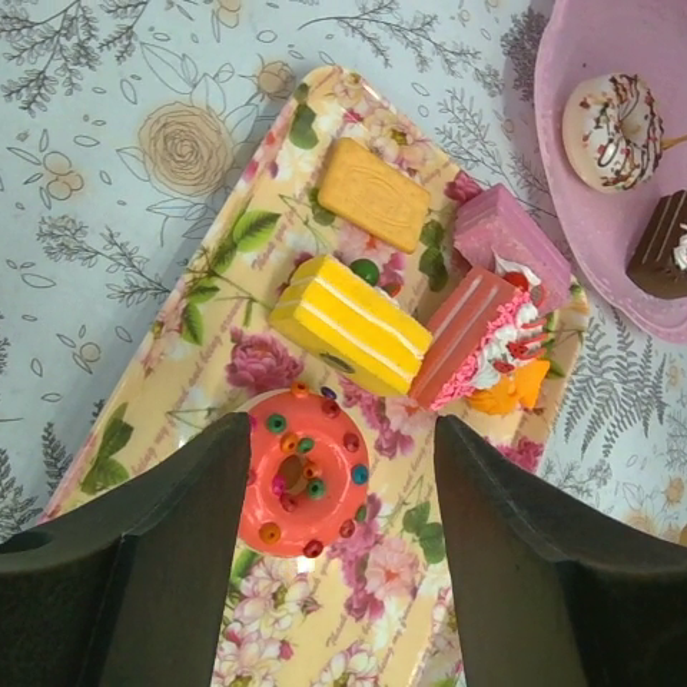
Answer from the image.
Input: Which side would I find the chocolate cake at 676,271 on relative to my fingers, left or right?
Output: Right, that's it.
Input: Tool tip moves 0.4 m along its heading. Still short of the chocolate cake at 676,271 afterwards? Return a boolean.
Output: False
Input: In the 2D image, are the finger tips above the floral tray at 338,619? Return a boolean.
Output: True.
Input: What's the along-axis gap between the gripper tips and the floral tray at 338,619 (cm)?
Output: About 0.5 cm along the axis.
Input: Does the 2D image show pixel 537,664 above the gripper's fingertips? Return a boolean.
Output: False.
